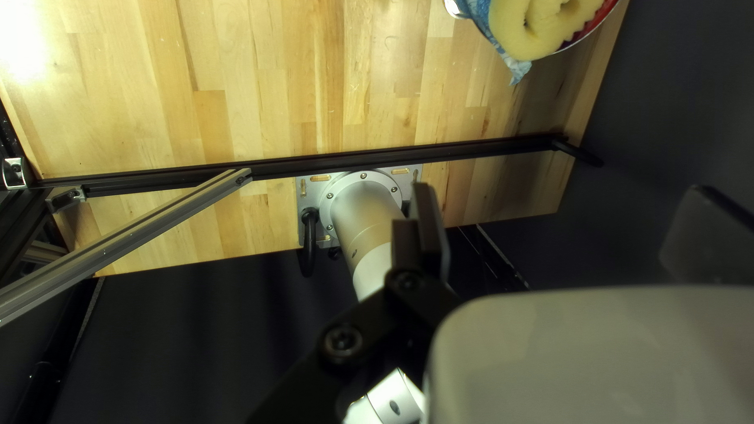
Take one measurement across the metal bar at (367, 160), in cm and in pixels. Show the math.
Real span: about 65.2 cm
Edges: (83, 186), (566, 142)
Apparent span = sqrt((566 - 83)^2 + (186 - 142)^2) = 485 px
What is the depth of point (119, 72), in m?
0.445
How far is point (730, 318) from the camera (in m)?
0.072
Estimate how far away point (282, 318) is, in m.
0.793
